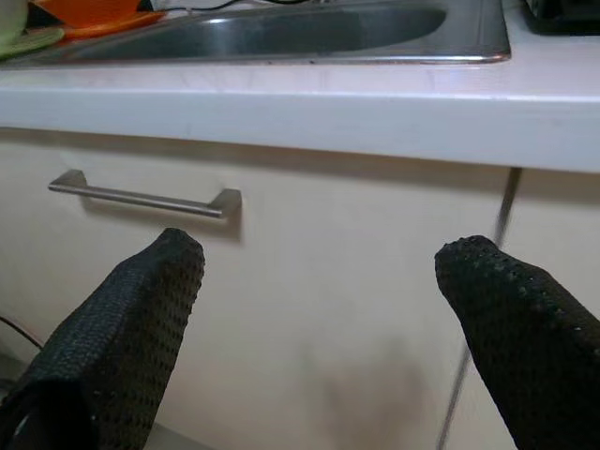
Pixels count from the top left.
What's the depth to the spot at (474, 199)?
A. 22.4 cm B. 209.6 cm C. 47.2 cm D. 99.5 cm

A. 22.4 cm

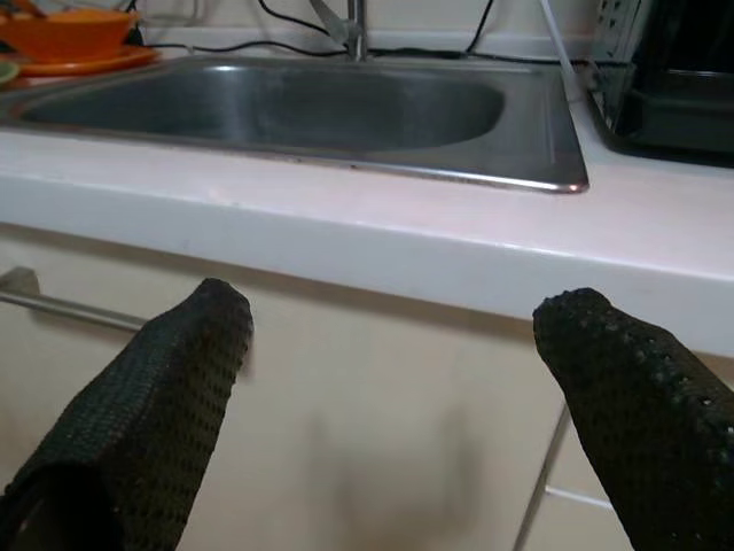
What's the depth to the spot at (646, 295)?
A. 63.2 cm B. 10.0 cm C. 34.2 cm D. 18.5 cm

D. 18.5 cm

